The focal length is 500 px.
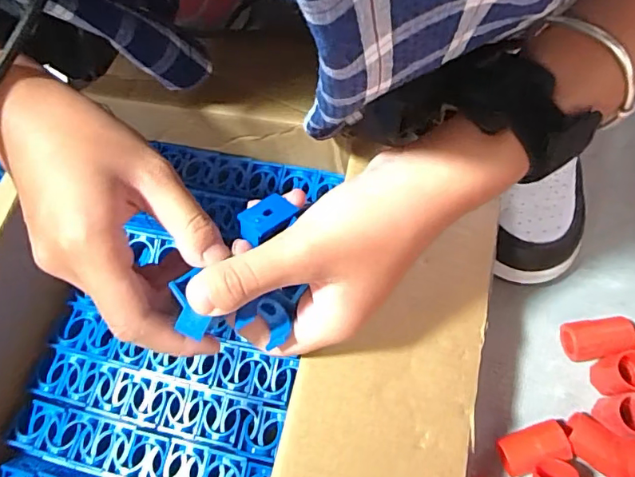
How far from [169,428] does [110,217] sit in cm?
17.1

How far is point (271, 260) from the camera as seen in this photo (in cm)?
20.2

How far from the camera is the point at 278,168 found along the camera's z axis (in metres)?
0.365

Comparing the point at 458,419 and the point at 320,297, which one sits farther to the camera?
the point at 458,419

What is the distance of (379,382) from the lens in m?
0.263

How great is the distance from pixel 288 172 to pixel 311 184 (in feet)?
0.063

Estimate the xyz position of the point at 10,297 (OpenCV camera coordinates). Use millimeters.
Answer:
(-203, 39, 330)

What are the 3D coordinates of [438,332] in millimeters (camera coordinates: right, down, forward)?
(67, 52, 279)

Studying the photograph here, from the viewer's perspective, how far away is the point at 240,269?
202 mm

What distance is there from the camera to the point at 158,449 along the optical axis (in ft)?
1.026

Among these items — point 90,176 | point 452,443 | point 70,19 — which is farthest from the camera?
point 452,443

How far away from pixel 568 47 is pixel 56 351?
35.5 centimetres

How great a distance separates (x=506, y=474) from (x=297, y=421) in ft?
0.507

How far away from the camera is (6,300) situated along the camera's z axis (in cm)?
32.8

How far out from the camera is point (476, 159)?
202 mm

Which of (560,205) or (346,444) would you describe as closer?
(346,444)

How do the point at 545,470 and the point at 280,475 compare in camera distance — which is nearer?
the point at 280,475

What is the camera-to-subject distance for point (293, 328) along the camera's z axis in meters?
0.237

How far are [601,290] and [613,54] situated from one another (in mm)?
200

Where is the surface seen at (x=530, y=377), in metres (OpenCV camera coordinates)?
(0.142, 0.092, 0.335)

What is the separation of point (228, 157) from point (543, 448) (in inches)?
11.03

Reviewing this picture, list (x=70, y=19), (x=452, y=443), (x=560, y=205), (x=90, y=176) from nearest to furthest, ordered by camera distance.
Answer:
(x=90, y=176) < (x=70, y=19) < (x=452, y=443) < (x=560, y=205)

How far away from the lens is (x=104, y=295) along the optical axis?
0.205m
